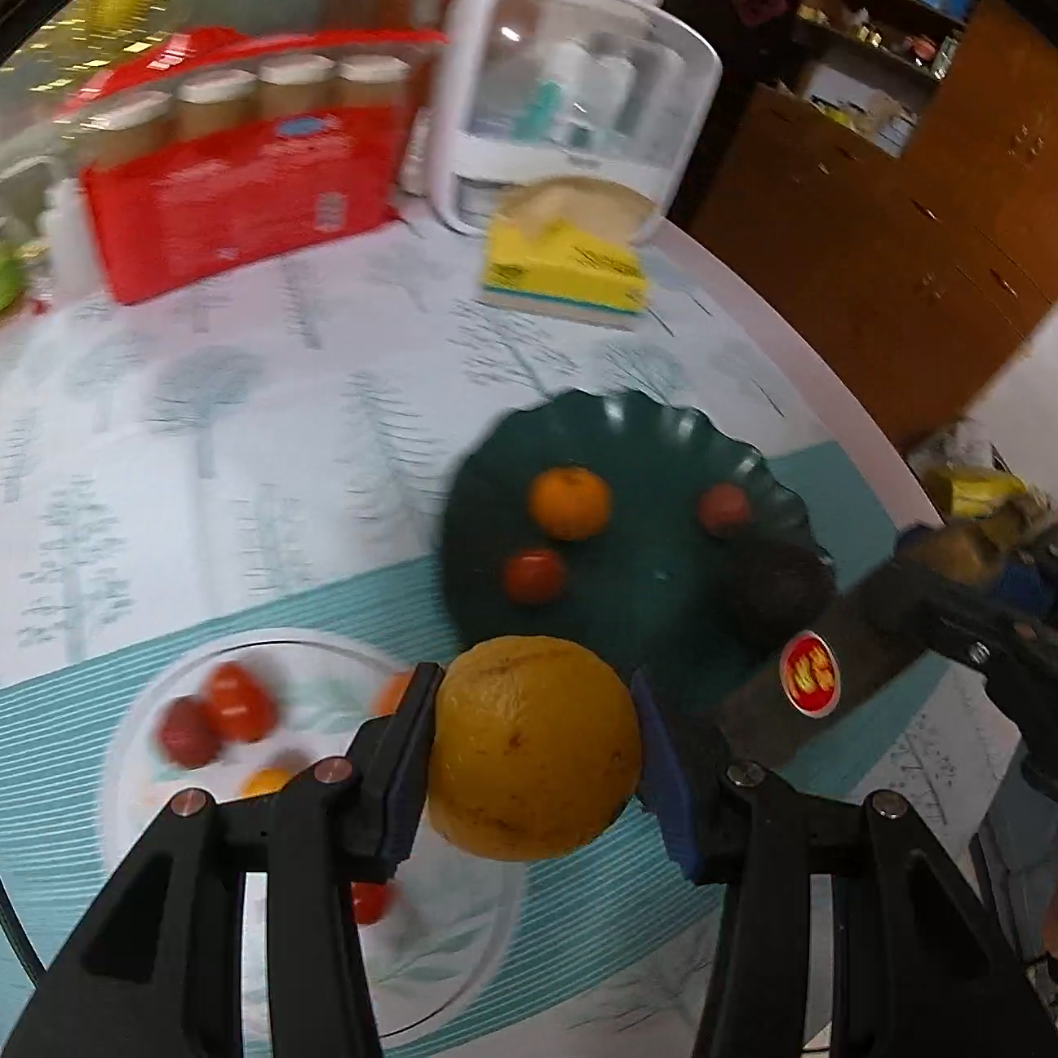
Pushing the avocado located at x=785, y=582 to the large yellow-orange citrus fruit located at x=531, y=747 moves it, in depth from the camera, closer
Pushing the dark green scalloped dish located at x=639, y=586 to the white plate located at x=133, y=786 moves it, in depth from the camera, closer
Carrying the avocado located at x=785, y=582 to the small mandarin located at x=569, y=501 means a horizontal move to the left in the frame.
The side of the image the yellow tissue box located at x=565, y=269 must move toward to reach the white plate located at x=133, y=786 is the left.
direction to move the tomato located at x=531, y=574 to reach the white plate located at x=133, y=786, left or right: left
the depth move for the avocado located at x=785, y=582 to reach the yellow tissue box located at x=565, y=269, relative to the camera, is farther
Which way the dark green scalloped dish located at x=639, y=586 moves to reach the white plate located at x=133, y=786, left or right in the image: left.
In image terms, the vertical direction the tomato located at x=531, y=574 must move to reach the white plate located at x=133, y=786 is down.
